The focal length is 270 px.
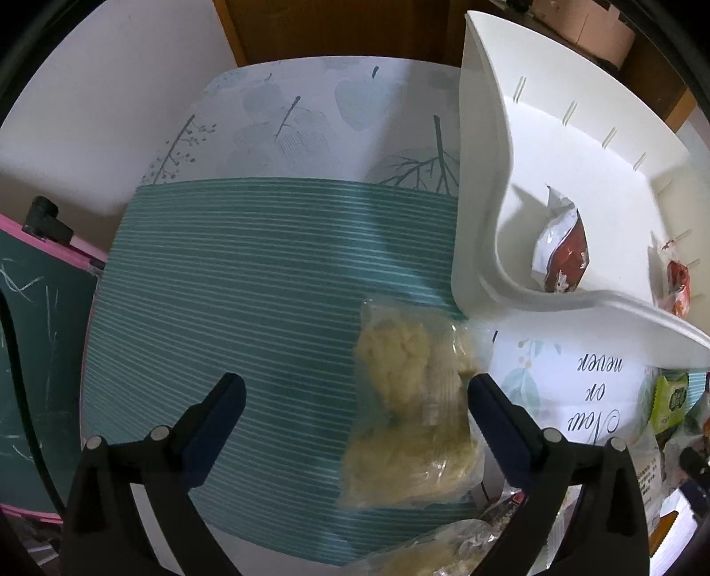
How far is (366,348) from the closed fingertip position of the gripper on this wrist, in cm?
3.5

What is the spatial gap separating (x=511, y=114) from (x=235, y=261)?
25.7 centimetres

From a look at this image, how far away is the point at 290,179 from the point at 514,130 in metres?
0.188

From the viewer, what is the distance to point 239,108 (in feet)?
0.630

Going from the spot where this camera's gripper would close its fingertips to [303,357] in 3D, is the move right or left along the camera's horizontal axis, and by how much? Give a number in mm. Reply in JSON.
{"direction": "left", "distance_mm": 25}

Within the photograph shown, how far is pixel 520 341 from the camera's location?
128 millimetres

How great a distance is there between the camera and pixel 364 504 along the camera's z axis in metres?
0.090

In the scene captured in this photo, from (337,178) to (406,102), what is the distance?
106 millimetres

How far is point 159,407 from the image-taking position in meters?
0.129

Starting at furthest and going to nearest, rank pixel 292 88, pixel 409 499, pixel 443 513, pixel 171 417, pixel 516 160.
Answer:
pixel 292 88 > pixel 516 160 > pixel 171 417 > pixel 443 513 > pixel 409 499

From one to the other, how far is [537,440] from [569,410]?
3.68 inches

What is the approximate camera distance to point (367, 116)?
0.579 ft

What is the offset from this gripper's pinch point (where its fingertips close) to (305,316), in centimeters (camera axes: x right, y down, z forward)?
(-2.4, -2.7, 0.8)

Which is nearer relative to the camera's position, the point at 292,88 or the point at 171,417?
the point at 171,417

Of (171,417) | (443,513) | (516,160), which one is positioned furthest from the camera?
(516,160)

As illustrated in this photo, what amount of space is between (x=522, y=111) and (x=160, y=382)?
1.188 ft

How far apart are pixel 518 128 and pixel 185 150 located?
11.50 inches

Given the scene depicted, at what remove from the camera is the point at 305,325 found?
0.138 meters

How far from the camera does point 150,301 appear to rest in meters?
0.147

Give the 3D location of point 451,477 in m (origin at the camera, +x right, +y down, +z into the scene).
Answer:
(0.038, 0.068, 0.085)

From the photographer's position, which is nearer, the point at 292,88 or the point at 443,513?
the point at 443,513

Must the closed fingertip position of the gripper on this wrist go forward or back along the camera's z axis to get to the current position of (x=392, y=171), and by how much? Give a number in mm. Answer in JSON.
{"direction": "forward", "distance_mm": 29}

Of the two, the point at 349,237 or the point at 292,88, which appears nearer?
the point at 349,237

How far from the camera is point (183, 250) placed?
15.5 centimetres

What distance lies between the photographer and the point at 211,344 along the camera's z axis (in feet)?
0.452

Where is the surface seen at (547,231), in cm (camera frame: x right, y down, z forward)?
(10.1, -3.6, 11.2)

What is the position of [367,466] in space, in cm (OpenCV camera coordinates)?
(0.6, 6.4, 9.1)
